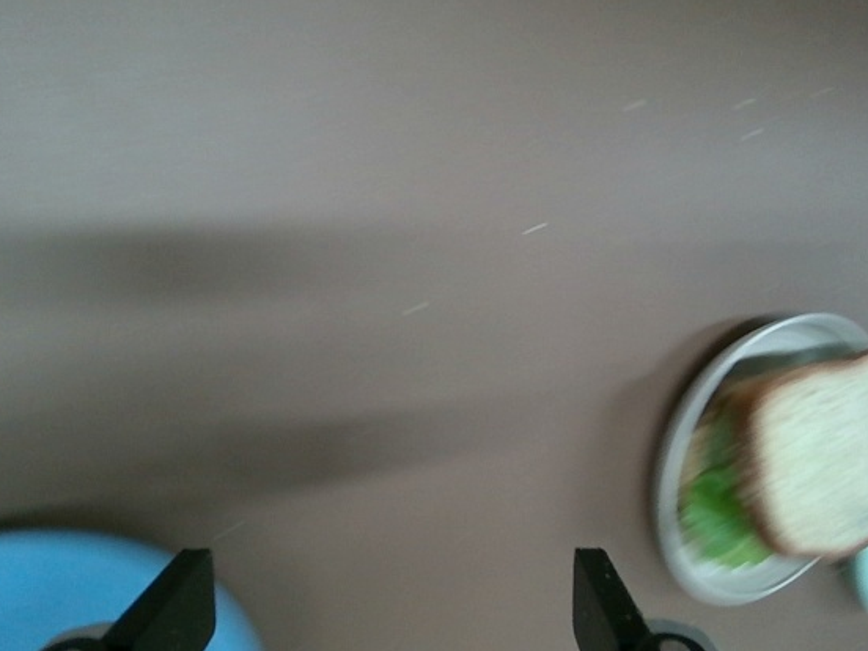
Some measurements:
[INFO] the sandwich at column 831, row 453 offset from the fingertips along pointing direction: 0.20 m
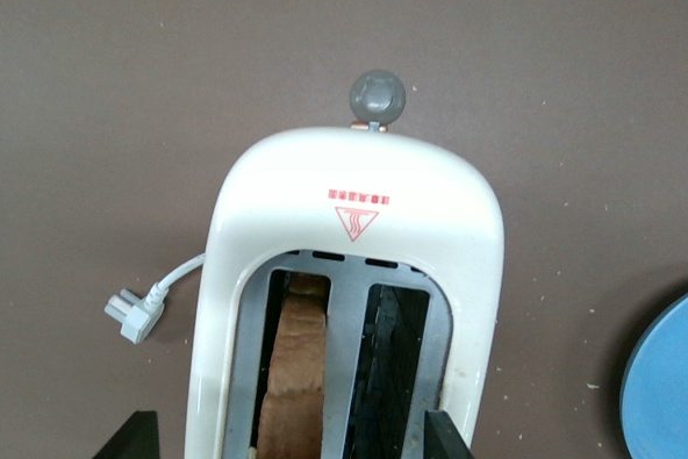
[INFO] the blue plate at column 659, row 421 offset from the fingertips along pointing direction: 0.17 m
